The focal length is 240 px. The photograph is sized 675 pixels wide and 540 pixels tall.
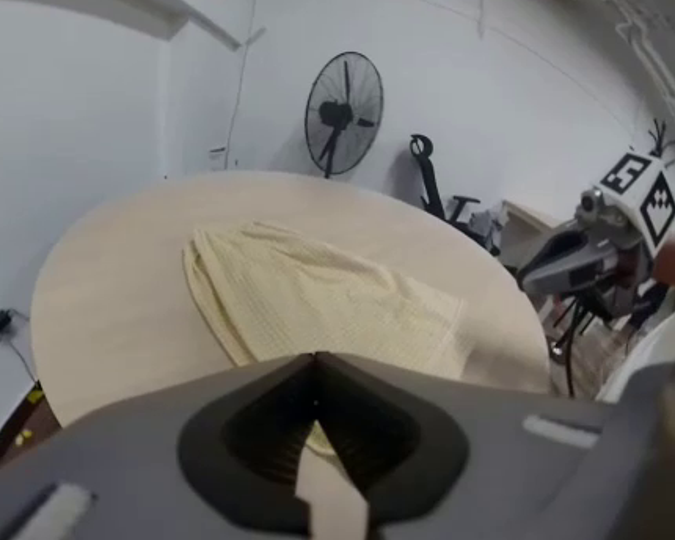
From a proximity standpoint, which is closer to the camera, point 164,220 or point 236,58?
point 164,220

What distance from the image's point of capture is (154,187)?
48.5 cm

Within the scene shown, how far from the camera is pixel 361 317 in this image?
0.955 feet

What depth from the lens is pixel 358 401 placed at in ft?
0.271

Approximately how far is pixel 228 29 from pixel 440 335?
70.35 inches

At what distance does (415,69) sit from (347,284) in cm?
188.3

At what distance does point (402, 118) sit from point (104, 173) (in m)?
1.889

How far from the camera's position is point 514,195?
1.895m

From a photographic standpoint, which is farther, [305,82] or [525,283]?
[305,82]

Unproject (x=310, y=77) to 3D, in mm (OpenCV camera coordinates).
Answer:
(-166, -1389, 1366)

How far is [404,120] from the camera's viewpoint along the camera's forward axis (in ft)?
5.137

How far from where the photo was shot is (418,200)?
192.6cm

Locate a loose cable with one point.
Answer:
(19, 353)

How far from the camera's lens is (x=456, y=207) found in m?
1.903

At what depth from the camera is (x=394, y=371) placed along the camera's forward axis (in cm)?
8.8

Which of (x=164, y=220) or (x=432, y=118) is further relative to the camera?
(x=432, y=118)

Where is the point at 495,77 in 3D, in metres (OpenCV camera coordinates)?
(1.319, -1.464, 1.349)

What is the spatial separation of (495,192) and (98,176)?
8.891ft
